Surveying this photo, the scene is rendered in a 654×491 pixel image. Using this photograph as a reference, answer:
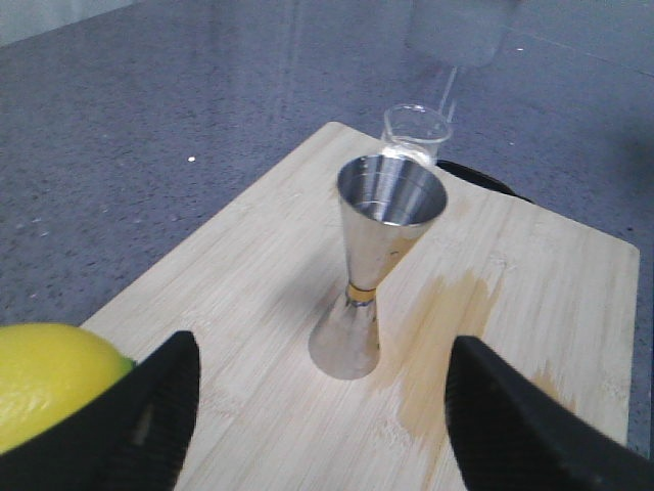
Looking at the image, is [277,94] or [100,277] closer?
[100,277]

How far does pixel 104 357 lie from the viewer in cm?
20.2

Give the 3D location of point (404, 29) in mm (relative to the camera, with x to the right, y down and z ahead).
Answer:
(107, -274, 710)

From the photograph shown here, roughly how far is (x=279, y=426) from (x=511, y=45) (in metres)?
0.661

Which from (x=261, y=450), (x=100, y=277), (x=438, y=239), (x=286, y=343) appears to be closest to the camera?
(x=261, y=450)

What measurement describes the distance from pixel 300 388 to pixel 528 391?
0.616ft

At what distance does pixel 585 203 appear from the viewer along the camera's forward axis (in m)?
0.460

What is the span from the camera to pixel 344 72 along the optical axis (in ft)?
1.910

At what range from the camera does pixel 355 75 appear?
1.909 feet

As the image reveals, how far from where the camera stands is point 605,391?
0.288 meters

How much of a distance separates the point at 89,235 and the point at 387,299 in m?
0.202

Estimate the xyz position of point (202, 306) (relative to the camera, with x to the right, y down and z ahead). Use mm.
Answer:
(-72, 47, 291)

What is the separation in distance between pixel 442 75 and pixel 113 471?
2.010 feet

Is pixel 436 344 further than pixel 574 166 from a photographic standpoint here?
No

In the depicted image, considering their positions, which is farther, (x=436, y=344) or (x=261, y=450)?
(x=436, y=344)

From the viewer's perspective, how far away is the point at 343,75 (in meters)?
0.578

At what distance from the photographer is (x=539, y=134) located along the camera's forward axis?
0.543 metres

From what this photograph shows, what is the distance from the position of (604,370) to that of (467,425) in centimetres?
24.3

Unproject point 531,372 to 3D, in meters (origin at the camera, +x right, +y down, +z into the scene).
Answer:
(0.117, 0.085, 0.291)

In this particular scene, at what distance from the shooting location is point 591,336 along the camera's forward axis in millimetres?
318

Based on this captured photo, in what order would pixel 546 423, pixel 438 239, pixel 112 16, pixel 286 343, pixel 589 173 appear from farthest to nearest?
pixel 112 16
pixel 589 173
pixel 438 239
pixel 286 343
pixel 546 423

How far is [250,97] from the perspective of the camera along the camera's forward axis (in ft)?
1.663

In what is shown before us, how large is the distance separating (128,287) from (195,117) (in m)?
0.221
